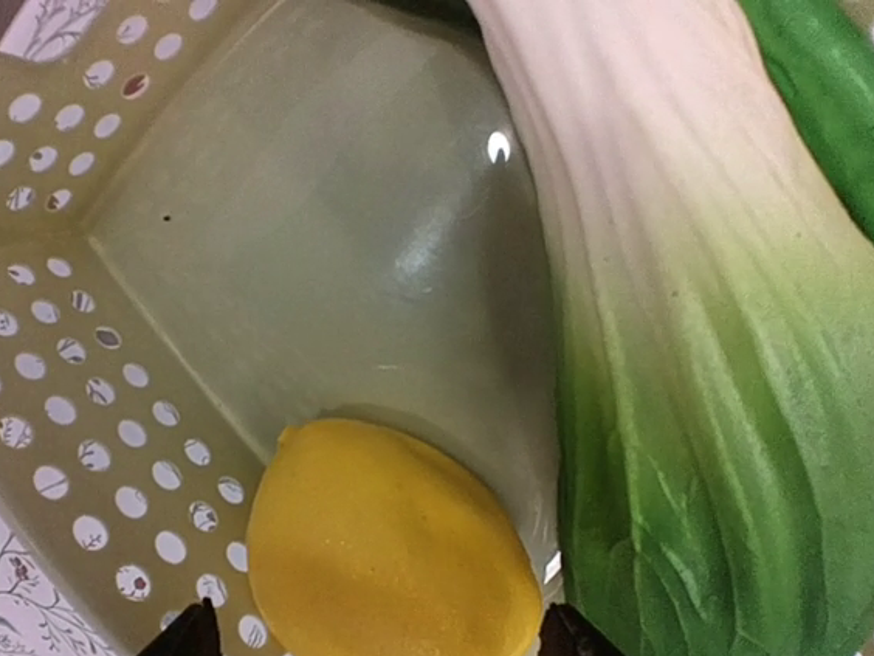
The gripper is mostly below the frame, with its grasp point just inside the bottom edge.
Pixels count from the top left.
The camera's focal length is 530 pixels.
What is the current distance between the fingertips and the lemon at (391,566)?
1.4 centimetres
